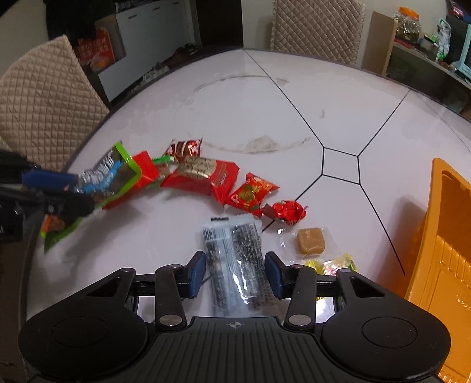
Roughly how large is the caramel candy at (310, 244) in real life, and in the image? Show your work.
Physical size ≈ 2.0 cm
Opposite edges: (309, 228), (312, 254)
Apparent size = √((312 − 309)² + (254 − 228)²) = 26 px
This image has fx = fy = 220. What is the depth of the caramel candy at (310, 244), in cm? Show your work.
Distance from the camera = focal length × physical size / apparent size = 220 × 2.0 / 26 = 16.9 cm
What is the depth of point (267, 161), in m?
0.226
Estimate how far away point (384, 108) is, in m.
0.288
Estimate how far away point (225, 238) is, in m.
0.144
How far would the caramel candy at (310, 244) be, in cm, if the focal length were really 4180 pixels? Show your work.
Distance from the camera = focal length × physical size / apparent size = 4180 × 2.0 / 26 = 321.5 cm
